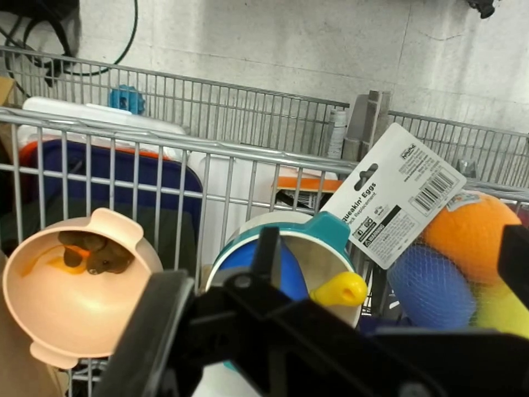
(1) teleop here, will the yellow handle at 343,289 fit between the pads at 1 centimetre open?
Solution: no
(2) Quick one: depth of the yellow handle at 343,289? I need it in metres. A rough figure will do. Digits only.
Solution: 0.31
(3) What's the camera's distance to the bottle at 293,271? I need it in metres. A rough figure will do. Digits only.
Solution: 0.32
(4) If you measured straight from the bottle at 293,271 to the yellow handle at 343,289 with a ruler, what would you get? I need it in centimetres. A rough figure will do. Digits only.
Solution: 4
